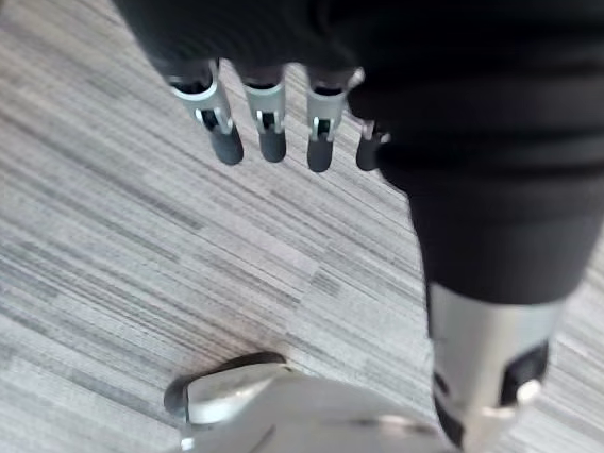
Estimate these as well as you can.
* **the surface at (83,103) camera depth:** 22.0 inches.
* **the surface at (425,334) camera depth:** 24.8 inches.
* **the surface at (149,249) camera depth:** 21.9 inches.
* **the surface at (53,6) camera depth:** 22.3 inches.
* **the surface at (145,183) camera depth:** 22.2 inches.
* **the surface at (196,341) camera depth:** 21.8 inches.
